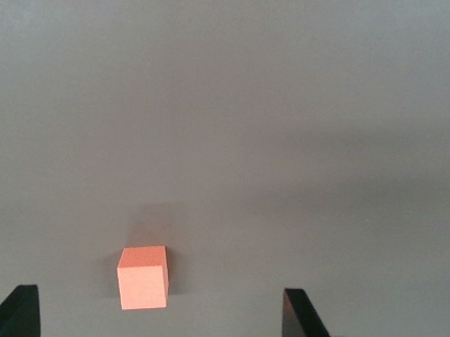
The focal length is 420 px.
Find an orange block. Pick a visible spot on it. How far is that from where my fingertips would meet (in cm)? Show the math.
Where the fingertips would meet: at (164, 295), depth ~ 16.4 cm
Orange block: at (142, 265), depth ~ 54.8 cm
Ahead = object depth - fingertip depth = 54.8 - 16.4 = 38.4 cm
Right of the fingertips ~ -5.4 cm
Down from the fingertips ~ 10.0 cm
Distance = sqrt(ahead**2 + right**2 + down**2) = sqrt(38.4**2 + (-5.4)**2 + 10.0**2) = 40.0 cm
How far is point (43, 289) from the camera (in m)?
0.610
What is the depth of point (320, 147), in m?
0.565
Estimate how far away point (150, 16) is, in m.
0.524
